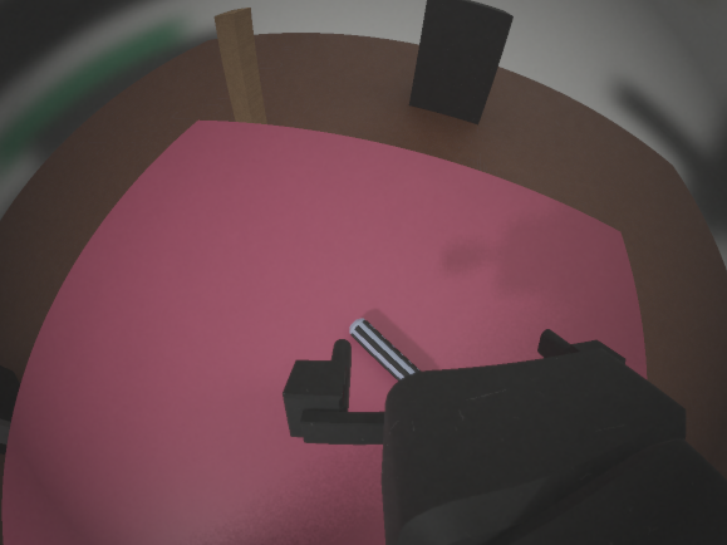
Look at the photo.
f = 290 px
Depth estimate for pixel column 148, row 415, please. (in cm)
17.4 cm
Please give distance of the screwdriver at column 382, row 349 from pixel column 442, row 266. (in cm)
10.6 cm
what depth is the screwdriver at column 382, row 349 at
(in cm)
20.4 cm
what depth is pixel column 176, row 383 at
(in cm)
19.2 cm
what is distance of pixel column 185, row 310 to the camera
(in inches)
8.9 in
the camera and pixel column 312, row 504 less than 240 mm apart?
yes
